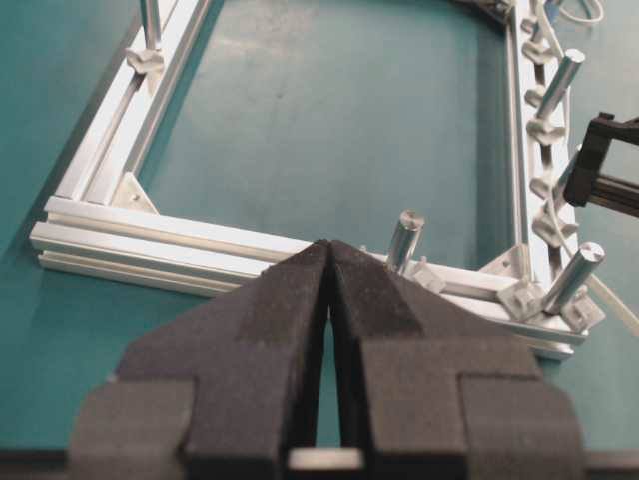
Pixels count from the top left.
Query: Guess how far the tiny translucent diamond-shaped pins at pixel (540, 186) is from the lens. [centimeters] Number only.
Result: 38.8
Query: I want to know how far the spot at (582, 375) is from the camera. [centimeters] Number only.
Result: 35.2
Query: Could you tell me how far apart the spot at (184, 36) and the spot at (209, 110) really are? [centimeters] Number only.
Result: 6.2
